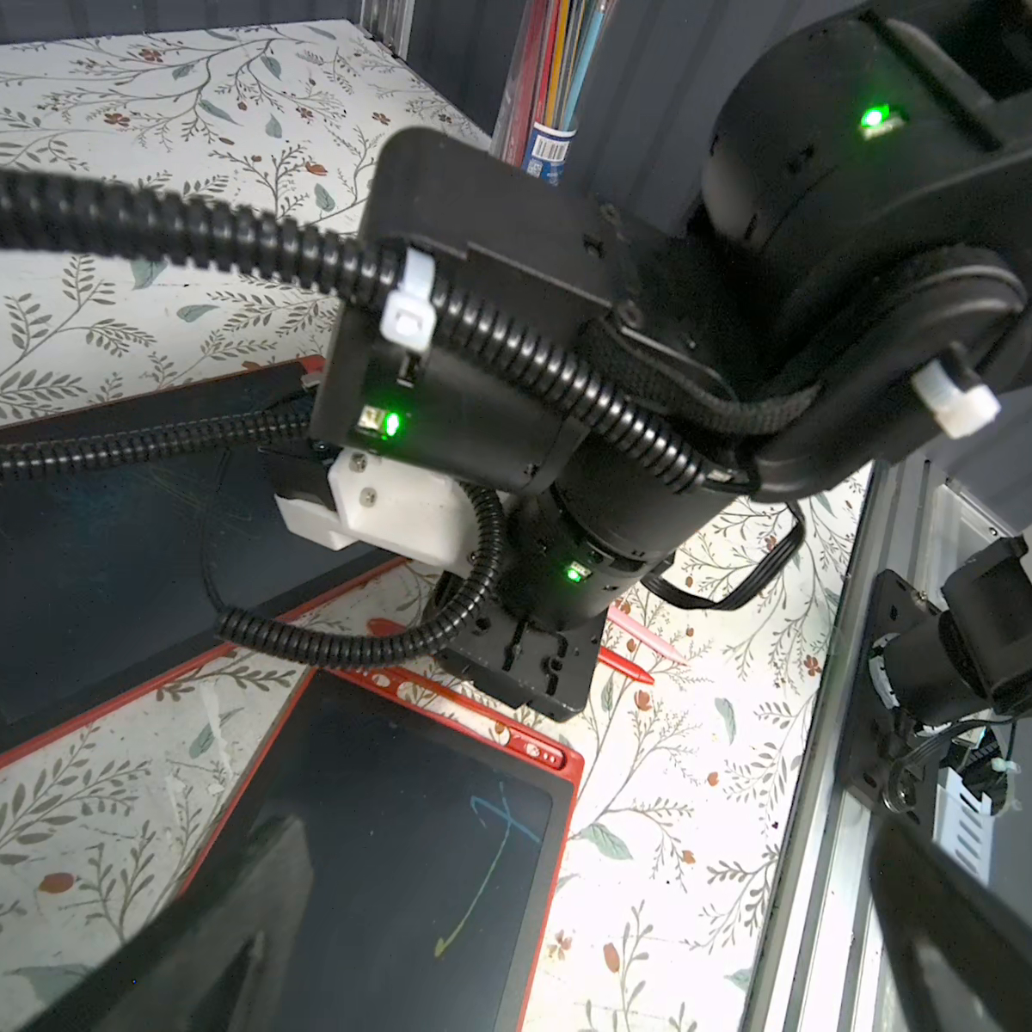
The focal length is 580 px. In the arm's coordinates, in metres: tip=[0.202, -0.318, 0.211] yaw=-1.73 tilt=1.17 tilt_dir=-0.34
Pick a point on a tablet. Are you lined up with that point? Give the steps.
Tablet: pixel (20, 604)
Going straight down, the gripper lands at: (405, 934)
Offset right in the picture ≈ -0.176 m
Offset up in the picture ≈ 0.101 m
Picture right, in the arm's axes = (cos(yaw), sin(yaw)) = (cos(-1.73), sin(-1.73)) = (-0.159, -0.987)
Picture up, in the arm's axes = (-sin(yaw), cos(yaw)) = (0.987, -0.159)
Move = offset right * picture right + offset up * picture up = -0.176 * (-0.159, -0.987) + 0.101 * (0.987, -0.159) = (0.128, 0.158) m
New position = tip + move = (0.202, -0.318) + (0.128, 0.158) = (0.330, -0.160) m
Length of the move = sqrt(0.128^2 + 0.158^2) = 0.203 m
Lined up (within 0.02 m)? 0.203 >= 0.02, so no
